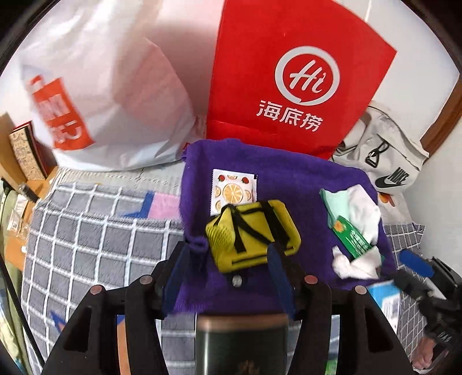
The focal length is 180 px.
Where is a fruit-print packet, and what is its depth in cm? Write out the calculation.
Position in the image: (234, 188)
Edges: (211, 192), (256, 194)
Apparent size = √((256 − 211)² + (194 − 192)²) = 45 px
True size ≈ 6.2 cm
Distance = focal length × true size / apparent size = 180 × 6.2 / 45 = 24.8 cm
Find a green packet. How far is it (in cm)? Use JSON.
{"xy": [348, 234], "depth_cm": 22.5}
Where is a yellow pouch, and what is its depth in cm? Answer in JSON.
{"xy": [239, 234], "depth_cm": 19.4}
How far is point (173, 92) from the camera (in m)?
0.172
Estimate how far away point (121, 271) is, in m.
0.164
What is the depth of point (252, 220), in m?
0.204
